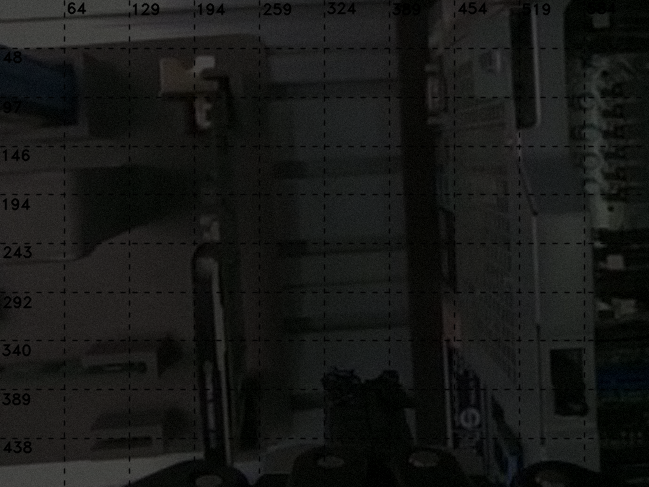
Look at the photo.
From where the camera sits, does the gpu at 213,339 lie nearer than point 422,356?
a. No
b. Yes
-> b
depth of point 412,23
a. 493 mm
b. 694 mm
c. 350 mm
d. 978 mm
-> c
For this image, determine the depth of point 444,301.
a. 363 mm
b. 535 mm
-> a
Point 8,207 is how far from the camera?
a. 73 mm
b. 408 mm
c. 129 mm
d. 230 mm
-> d
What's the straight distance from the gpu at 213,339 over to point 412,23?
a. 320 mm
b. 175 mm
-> b
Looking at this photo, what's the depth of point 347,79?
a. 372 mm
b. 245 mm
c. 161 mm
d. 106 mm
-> a
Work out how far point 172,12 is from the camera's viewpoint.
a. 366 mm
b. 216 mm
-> a
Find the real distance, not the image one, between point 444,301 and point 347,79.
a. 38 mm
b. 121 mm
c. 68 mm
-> b
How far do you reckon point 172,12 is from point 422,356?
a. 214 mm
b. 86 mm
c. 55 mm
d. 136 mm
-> a
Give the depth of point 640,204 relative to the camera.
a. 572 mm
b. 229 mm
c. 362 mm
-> c
